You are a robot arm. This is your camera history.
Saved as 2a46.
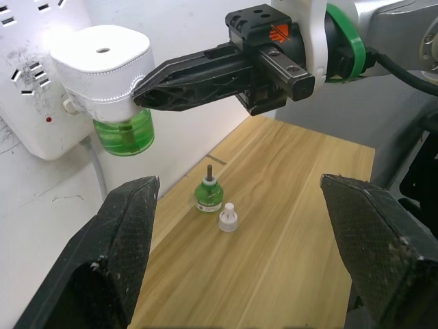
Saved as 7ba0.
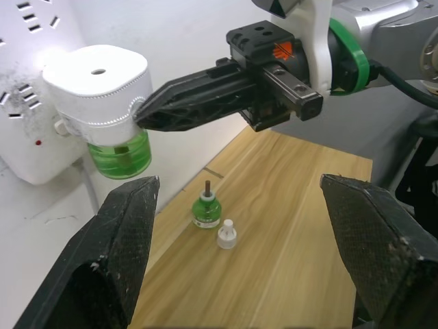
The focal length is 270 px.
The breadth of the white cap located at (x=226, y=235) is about 25 mm.
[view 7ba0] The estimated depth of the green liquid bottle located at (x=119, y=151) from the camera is 177 mm.
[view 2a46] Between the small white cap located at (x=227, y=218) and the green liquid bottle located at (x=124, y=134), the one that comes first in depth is the green liquid bottle.
